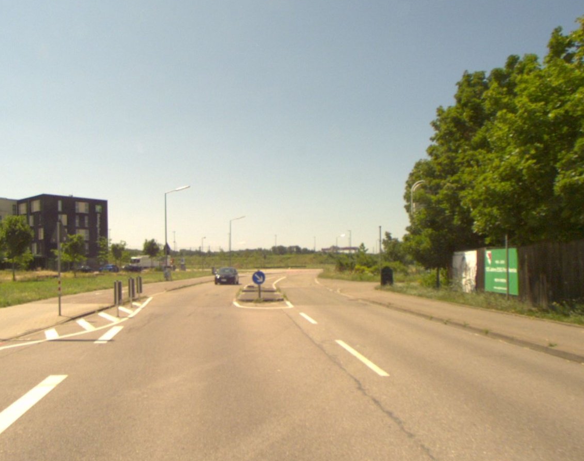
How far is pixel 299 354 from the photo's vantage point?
28.3ft

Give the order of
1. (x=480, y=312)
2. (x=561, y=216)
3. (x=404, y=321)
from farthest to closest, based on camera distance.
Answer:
(x=480, y=312) > (x=404, y=321) > (x=561, y=216)

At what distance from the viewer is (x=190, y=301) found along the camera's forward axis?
67.4 ft

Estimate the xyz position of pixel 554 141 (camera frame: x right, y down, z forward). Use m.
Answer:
(7.05, -2.37, 15.01)

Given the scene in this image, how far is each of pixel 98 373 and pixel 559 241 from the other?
45.3ft

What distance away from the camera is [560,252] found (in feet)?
45.9

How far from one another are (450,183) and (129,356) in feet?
54.8

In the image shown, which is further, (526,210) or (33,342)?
(526,210)

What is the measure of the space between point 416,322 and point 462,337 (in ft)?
8.65

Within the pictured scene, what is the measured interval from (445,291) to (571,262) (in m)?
7.36

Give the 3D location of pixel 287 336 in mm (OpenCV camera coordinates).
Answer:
(-186, 2393, 10490)

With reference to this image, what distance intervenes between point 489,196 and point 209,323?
832 centimetres

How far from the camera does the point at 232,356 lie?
8.28m

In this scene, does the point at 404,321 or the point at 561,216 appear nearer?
the point at 561,216

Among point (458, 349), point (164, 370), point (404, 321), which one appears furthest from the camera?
point (404, 321)

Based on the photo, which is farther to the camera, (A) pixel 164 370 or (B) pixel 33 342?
(B) pixel 33 342

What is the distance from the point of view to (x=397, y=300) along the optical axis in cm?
1947

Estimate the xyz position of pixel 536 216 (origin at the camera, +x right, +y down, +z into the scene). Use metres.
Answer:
(5.75, -0.26, 12.88)

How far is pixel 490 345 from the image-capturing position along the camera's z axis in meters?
10.3

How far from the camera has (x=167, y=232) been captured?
43.0 m

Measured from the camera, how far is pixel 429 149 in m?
23.8

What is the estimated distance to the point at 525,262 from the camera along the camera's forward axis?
15.9 meters

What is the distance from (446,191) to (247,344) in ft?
44.8
